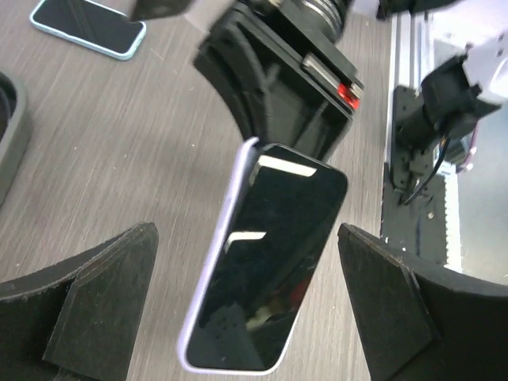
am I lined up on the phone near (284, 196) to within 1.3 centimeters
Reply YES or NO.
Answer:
NO.
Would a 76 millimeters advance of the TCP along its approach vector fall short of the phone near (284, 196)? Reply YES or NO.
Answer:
NO.
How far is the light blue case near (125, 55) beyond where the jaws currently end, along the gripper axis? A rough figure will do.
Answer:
The along-axis distance from the fingertips to the light blue case near (125, 55) works out to 37 centimeters.
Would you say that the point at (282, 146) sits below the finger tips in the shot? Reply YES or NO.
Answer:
NO.
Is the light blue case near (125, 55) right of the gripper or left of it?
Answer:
To grasp the light blue case near (125, 55), the jaws have to slide left.
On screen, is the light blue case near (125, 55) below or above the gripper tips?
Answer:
The light blue case near (125, 55) appears above the gripper tips in the picture.
